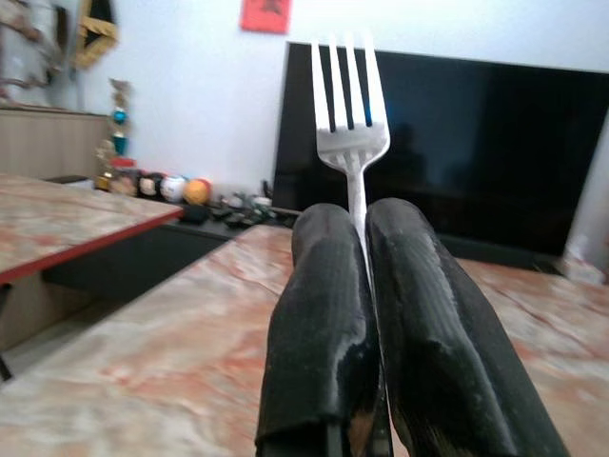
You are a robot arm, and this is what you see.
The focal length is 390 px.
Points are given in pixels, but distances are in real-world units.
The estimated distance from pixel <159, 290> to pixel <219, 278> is 8.7 cm.
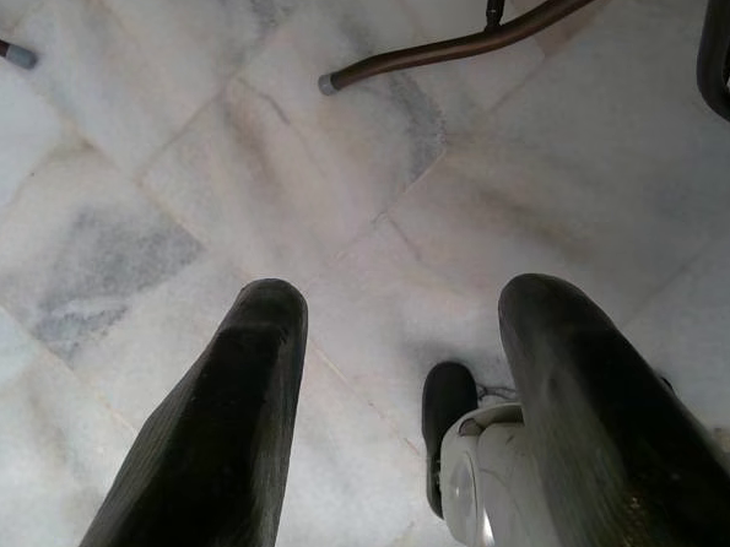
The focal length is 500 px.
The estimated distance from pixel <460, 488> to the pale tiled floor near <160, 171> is 53.9 cm.
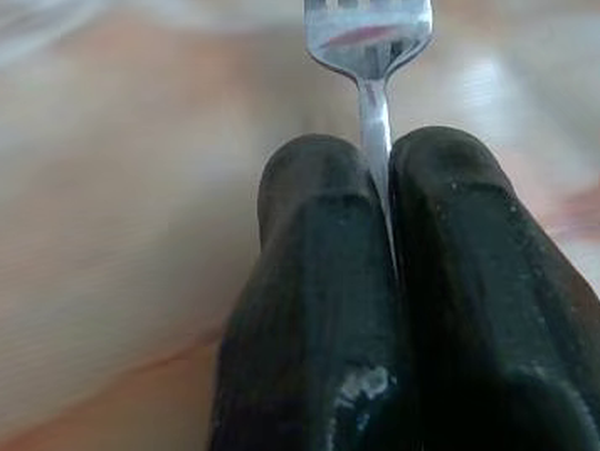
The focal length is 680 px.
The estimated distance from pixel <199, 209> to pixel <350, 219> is 4.3 cm.
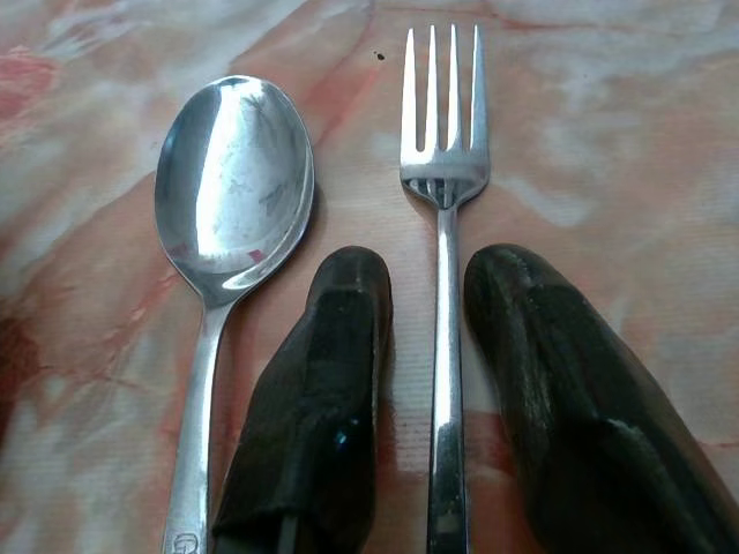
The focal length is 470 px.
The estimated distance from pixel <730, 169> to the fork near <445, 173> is 6.7 cm.
